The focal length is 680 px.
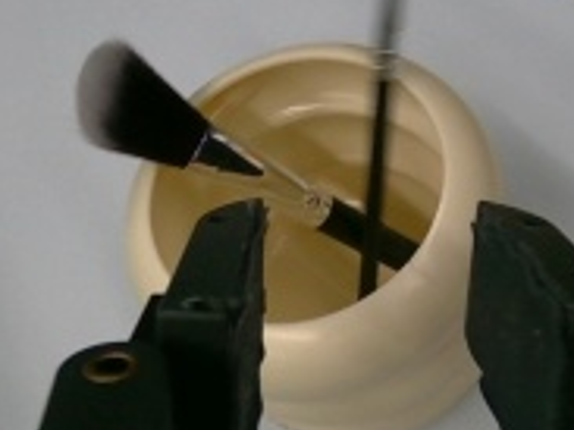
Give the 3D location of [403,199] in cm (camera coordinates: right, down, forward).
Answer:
(3.9, -0.5, 22.6)

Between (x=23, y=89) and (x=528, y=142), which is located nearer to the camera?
(x=528, y=142)

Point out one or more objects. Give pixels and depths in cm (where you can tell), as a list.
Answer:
- pot (349, 371): 16.1 cm
- thin spoolie wand (387, 1)
- make-up brush (136, 111): 17.2 cm

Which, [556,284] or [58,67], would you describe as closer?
[556,284]

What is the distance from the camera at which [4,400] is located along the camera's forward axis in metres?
0.284

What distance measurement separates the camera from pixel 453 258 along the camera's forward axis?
6.26 inches

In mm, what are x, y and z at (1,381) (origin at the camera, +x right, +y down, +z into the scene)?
(-119, 70, 288)

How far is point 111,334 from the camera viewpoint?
0.283 meters

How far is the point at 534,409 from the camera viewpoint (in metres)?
0.078

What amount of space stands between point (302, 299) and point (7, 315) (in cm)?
15.2

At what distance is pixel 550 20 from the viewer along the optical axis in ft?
0.964

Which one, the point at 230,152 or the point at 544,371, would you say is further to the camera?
the point at 230,152

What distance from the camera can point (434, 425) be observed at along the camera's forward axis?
23.1cm

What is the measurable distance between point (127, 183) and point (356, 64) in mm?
160

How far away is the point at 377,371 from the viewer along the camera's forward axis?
16.5 centimetres

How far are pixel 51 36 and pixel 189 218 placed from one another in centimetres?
23.8

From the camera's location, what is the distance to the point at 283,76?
201mm

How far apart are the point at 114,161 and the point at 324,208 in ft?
0.502
